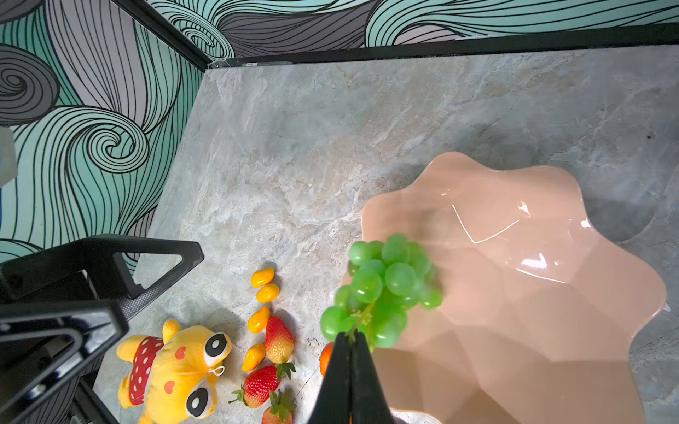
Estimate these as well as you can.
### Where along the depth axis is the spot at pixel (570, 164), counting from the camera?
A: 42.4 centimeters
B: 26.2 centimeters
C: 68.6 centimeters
B

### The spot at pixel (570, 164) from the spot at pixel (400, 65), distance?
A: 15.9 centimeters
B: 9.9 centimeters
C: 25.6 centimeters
C

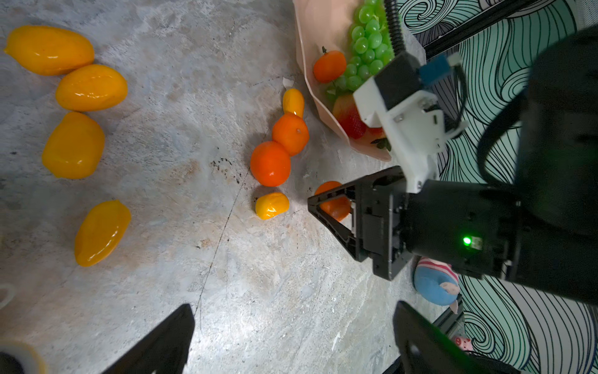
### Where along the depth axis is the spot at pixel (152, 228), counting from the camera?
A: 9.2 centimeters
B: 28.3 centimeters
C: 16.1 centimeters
C

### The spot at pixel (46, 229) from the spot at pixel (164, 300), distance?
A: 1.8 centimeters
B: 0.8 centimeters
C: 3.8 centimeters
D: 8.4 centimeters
D

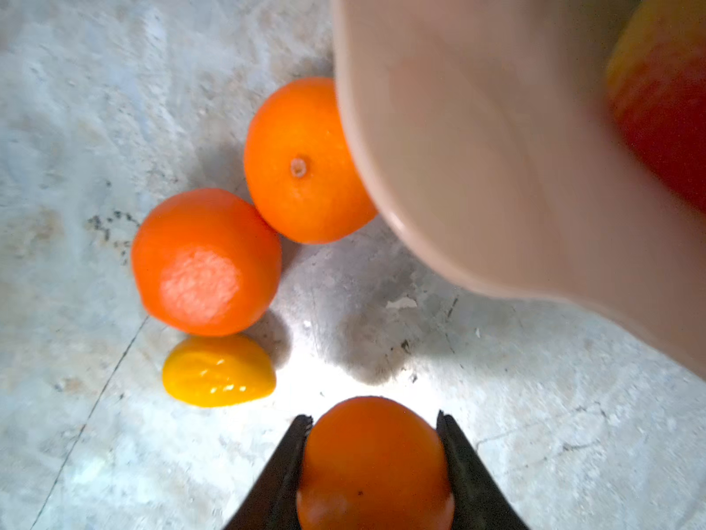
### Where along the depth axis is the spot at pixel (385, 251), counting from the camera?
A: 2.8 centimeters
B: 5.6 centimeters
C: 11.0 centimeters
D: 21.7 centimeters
C

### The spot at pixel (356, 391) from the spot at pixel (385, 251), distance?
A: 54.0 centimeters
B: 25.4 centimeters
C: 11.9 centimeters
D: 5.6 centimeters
D

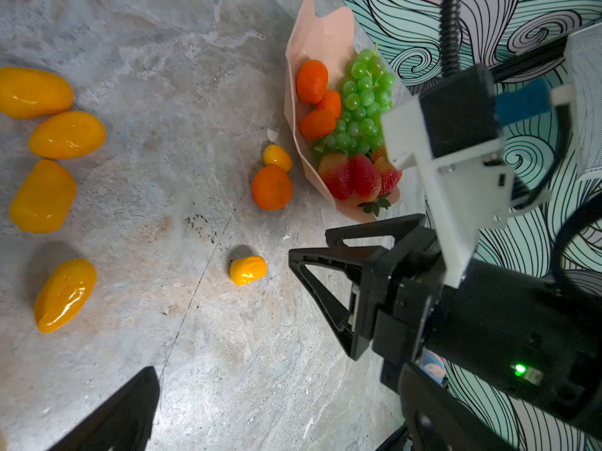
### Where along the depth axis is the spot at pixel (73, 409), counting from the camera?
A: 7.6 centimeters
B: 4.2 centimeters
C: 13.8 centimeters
C

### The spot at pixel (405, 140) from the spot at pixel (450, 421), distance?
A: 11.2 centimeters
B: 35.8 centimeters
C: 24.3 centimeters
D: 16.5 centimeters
A

